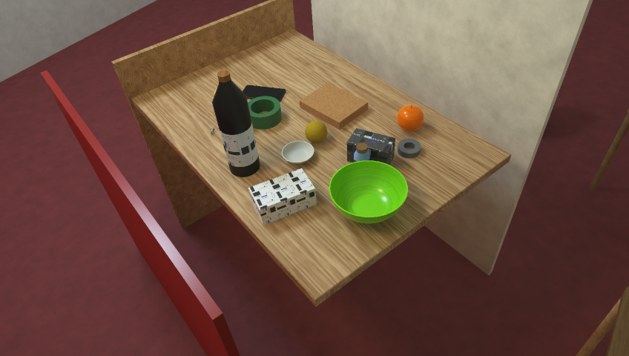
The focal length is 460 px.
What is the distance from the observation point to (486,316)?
1.733 metres

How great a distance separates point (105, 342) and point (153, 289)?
257 millimetres

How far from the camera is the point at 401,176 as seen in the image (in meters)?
1.171

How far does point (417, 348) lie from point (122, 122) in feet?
6.790

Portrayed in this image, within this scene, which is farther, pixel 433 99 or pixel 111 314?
pixel 111 314

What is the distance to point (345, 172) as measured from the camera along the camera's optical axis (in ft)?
3.983

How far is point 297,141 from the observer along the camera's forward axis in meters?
1.367

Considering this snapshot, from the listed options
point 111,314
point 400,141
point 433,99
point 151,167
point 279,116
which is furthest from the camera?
point 151,167

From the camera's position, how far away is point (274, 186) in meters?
1.188

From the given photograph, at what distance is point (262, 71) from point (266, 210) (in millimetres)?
721

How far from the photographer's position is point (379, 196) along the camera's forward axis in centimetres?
121.6

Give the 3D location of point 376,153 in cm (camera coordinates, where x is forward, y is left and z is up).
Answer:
(125.6, -16.8, 6.5)

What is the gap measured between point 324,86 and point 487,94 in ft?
1.692

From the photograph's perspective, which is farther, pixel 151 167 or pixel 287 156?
pixel 151 167

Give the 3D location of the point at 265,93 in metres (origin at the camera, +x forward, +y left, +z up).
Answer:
(1.580, 0.168, 0.289)

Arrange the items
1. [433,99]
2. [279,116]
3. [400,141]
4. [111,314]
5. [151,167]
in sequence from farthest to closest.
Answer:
[151,167]
[111,314]
[433,99]
[279,116]
[400,141]

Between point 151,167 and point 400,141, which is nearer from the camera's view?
point 400,141

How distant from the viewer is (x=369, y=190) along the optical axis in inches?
48.47

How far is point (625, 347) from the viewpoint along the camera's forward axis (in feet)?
3.812

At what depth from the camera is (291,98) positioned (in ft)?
5.129

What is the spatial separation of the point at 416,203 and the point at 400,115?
11.93 inches

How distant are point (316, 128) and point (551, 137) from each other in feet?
5.319

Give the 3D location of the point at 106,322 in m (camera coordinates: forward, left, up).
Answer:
(1.812, 0.813, -0.567)
